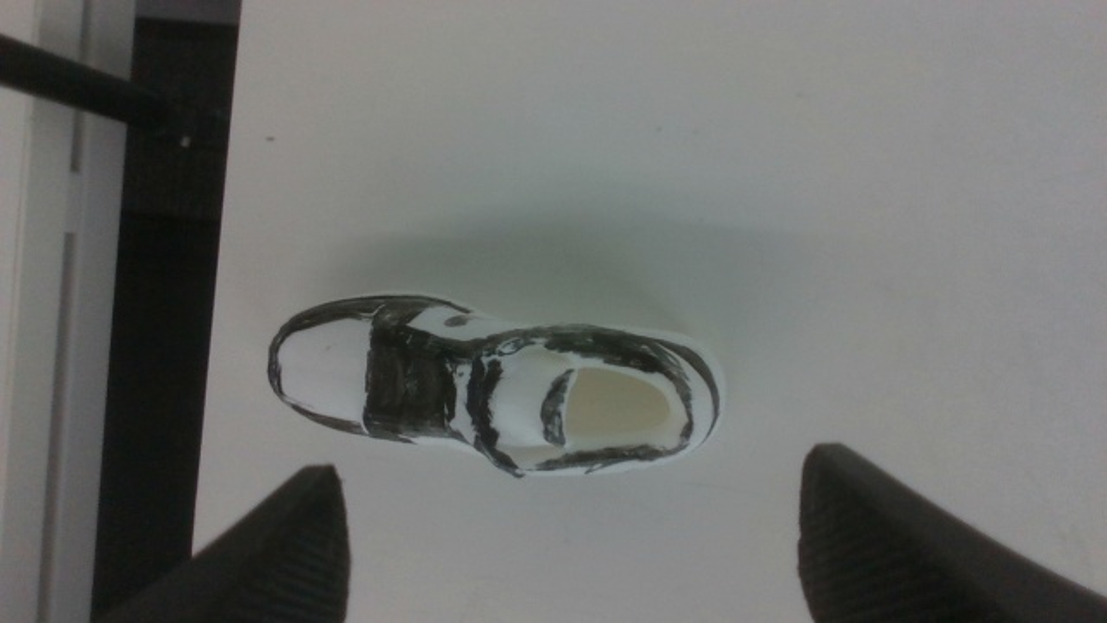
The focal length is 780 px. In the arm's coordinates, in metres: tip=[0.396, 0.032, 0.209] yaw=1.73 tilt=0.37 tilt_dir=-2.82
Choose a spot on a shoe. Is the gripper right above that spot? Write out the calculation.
Shoe: pixel (571, 398)
Going straight down, the gripper lands at: (598, 412)
Offset right in the image ≈ -0.007 m
Offset up in the image ≈ 0.004 m
Image right, in the arm's axes = (cos(yaw), sin(yaw)) = (cos(1.73), sin(1.73)) = (-0.159, 0.987)
Image up, in the arm's axes = (-sin(yaw), cos(yaw)) = (-0.987, -0.159)
Move = offset right · image right + offset up · image up = -0.007 · (-0.159, 0.987) + 0.004 · (-0.987, -0.159) = (-0.003, -0.008) m
Target = tip + move = (0.396, 0.032) + (-0.003, -0.008) = (0.393, 0.024) m
Length of the move = √((-0.003)² + (-0.008)²) = 0.009 m
Lined up (within 0.02 m)? 0.009 < 0.02, so yes
